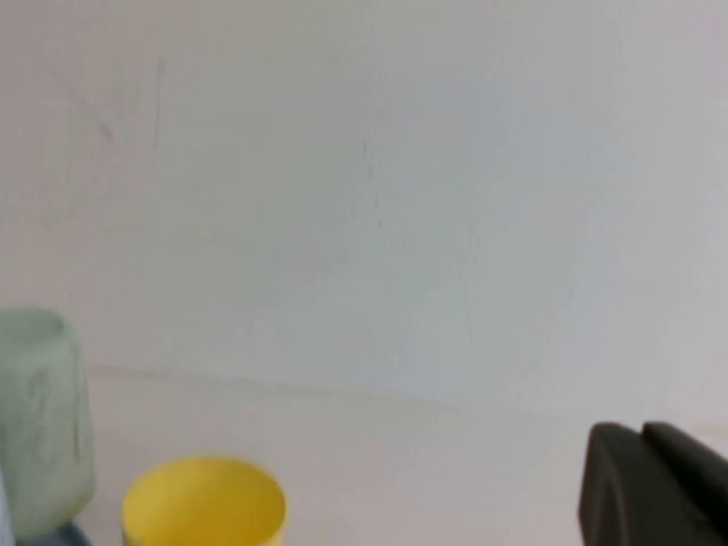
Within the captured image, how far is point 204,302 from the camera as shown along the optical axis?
0.573 meters

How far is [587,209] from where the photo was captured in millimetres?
547

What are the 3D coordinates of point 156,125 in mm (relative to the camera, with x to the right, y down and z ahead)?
(-151, -118, 524)

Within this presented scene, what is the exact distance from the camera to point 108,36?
0.501 meters

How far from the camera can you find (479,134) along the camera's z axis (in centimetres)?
52.5

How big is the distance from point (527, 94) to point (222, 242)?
0.263m

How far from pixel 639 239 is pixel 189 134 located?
0.366 m

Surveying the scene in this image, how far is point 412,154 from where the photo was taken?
1.742 ft

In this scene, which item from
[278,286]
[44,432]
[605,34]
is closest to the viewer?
[44,432]

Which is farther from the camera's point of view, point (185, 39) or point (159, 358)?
point (159, 358)

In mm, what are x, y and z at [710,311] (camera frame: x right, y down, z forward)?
(298, 25, 579)

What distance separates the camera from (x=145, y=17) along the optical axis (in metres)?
0.497

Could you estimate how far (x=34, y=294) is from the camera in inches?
22.42

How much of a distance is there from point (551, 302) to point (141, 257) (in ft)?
1.118

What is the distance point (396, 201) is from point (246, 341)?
6.93 inches

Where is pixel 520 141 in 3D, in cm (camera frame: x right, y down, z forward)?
(12.7, -10.7, 52.7)

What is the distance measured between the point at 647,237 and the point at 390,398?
252 millimetres

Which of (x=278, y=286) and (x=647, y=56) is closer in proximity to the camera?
(x=647, y=56)

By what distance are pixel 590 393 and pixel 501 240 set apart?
0.166 metres

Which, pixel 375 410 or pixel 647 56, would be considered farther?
pixel 375 410

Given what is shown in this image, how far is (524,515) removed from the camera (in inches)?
18.86

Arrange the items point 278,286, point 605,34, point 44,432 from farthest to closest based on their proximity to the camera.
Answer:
point 278,286 → point 605,34 → point 44,432

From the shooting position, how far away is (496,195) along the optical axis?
0.542 meters
